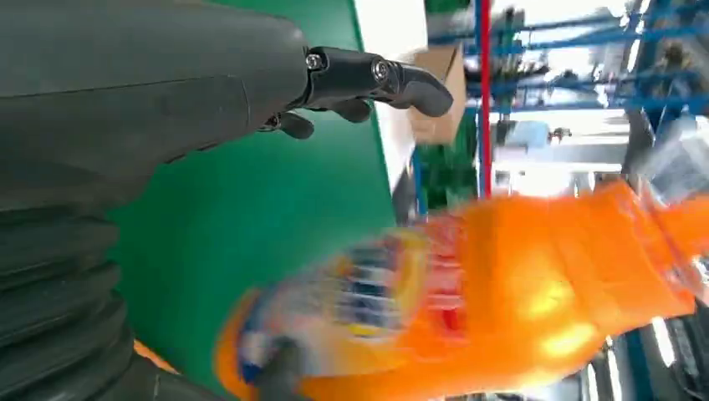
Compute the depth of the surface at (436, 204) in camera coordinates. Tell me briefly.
Roughly 2.67 meters from the viewpoint.
